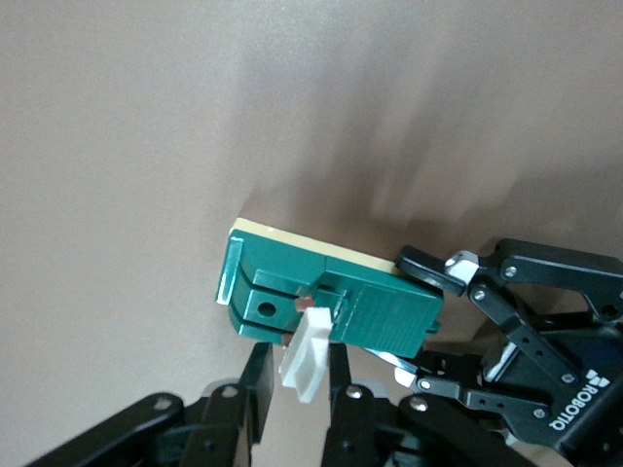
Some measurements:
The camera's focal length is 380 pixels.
Looking through the camera, the switch at (360, 303) is about 19.5 centimeters away.
Straight-line distance, the switch at (360, 303) to the surface at (292, 189): 7.0 centimeters.
In this image, the depth of the surface at (265, 119) is roughly 19.1 centimeters.
Of the surface at (250, 78) and the surface at (435, 243), the shallower in depth is the surface at (250, 78).
Going straight from the surface at (250, 78) to the surface at (339, 128) covers 5.0 centimeters.
When the surface at (339, 128) and the surface at (387, 409) are compared by camera distance, the farther is the surface at (339, 128).
